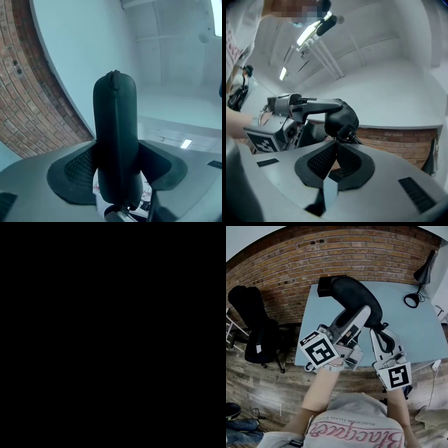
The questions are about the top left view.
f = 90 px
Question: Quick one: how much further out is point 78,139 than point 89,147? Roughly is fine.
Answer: 36 in

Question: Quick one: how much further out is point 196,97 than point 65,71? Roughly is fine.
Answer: 24 in

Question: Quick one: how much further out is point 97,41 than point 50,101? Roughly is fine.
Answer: 5 in

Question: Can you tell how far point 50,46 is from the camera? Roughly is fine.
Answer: 18 in

